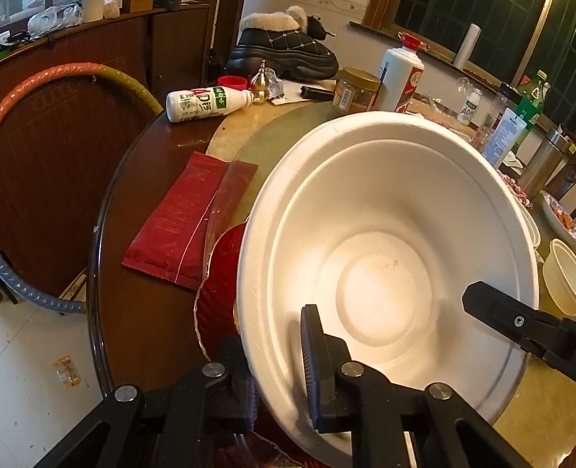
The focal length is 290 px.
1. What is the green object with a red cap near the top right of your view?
It looks like a green bottle with a red cap.
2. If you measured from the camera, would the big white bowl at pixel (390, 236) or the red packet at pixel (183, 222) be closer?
The nearer one is the big white bowl.
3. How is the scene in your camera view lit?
It is lit well enough to see clearly, with daylight coming from a window at the top right.
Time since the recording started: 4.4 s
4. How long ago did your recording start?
4.4 seconds ago
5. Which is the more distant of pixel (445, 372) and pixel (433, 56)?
Pixel (433, 56) is the farther one.
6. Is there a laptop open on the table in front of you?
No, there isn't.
